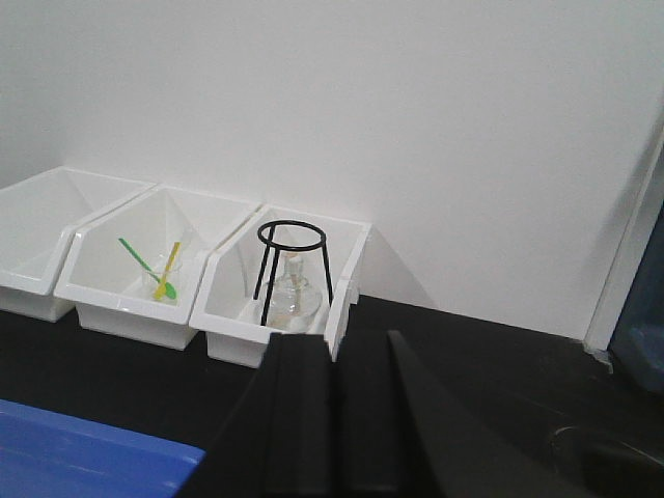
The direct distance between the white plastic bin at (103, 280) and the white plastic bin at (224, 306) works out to 15.7 centimetres.
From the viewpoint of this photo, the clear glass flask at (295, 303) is 61.4 centimetres away.
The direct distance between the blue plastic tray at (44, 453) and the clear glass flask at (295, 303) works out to 28.5 centimetres.
